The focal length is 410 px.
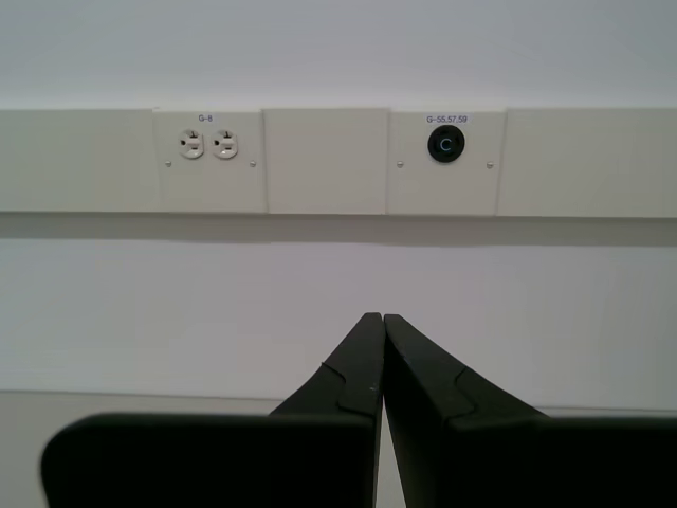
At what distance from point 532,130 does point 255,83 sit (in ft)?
1.007

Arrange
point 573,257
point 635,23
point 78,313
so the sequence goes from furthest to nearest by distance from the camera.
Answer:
point 78,313, point 573,257, point 635,23

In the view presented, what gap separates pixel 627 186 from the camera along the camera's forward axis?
44.9 centimetres

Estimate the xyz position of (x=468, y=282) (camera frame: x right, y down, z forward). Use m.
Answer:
(0.153, 0.030, 0.528)

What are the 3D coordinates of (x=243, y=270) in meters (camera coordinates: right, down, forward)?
(-0.137, 0.015, 0.537)

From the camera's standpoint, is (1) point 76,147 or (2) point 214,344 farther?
(2) point 214,344

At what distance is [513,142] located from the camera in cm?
43.8

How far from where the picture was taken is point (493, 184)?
0.454m

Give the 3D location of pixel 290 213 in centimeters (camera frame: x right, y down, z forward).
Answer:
(-6.7, -5.2, 47.7)

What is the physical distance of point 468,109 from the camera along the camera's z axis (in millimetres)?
436

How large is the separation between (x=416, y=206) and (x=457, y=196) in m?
0.047

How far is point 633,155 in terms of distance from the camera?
17.22 inches

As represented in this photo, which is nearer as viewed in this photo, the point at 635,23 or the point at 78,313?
the point at 635,23

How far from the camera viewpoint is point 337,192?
465 millimetres

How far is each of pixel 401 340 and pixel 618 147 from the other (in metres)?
0.465

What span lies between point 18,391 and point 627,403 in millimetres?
886

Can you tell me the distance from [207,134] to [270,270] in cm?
18.2

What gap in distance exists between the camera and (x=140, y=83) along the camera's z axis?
46.5cm

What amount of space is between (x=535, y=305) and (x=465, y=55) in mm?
317

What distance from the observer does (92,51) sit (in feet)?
1.502

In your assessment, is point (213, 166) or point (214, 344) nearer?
point (213, 166)

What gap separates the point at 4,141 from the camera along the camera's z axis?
46.6 centimetres

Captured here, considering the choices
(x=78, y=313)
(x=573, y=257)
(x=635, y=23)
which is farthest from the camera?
(x=78, y=313)
